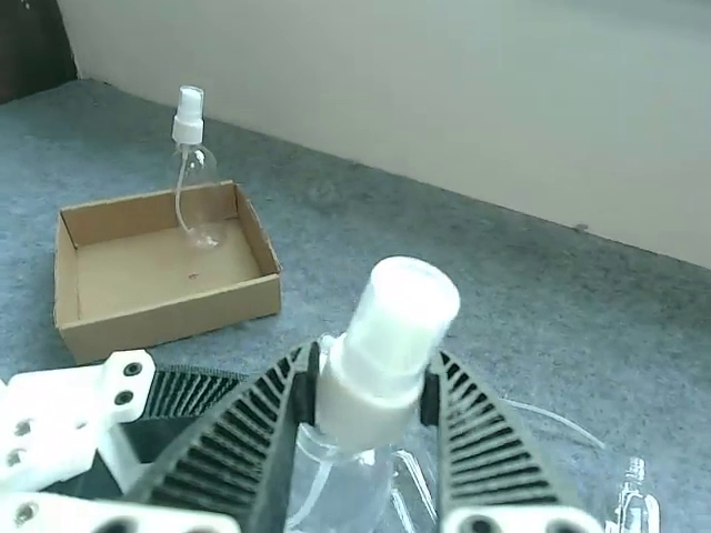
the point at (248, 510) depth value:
8 cm
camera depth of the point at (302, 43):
54 cm
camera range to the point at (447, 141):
54 cm
